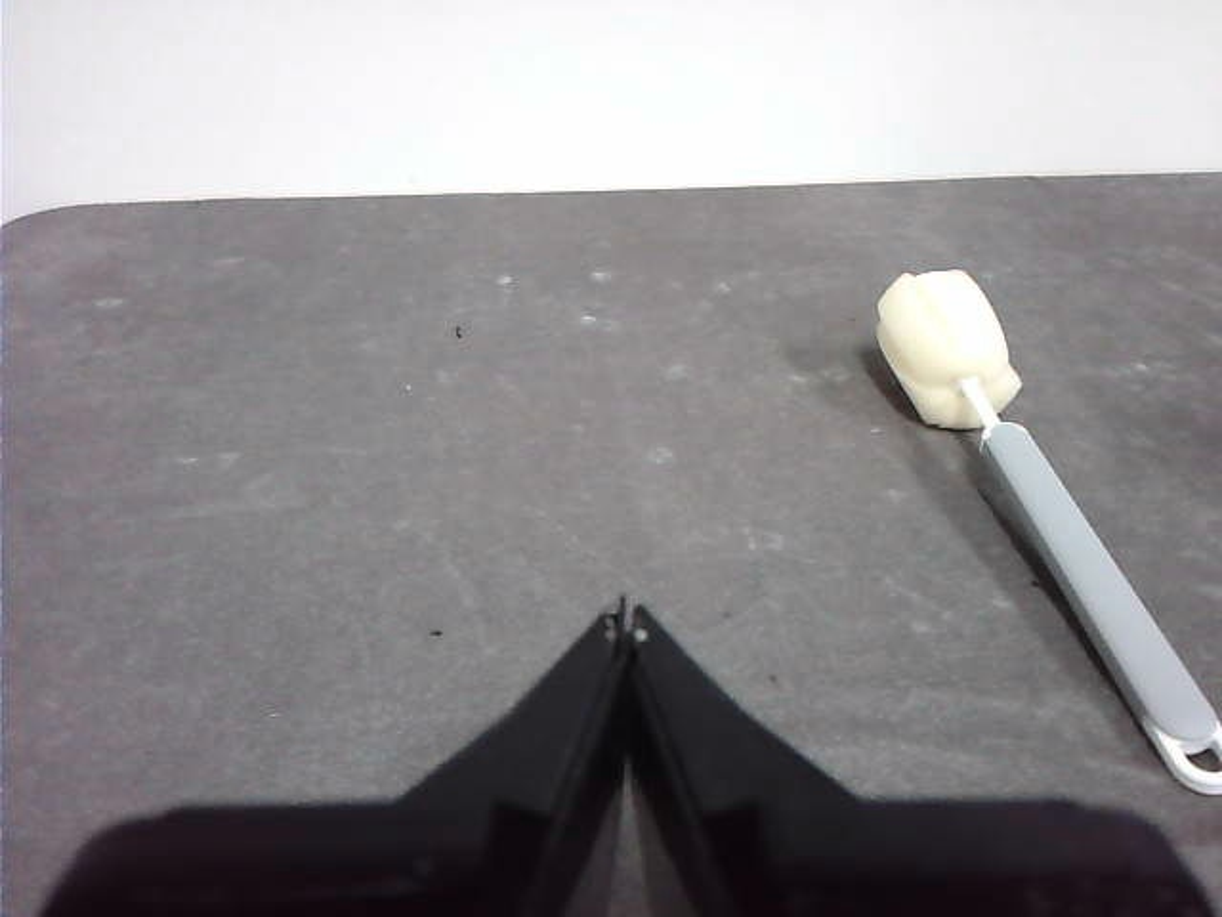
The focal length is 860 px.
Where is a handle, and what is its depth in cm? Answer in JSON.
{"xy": [1177, 717], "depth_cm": 25.9}
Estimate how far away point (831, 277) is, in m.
0.575
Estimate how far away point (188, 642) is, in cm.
29.2
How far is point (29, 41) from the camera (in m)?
0.620
